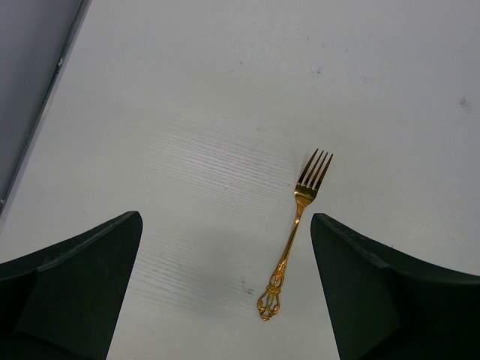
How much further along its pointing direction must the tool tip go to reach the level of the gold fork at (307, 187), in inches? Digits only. 5.3
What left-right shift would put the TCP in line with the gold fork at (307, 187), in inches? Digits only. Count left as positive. -3.5
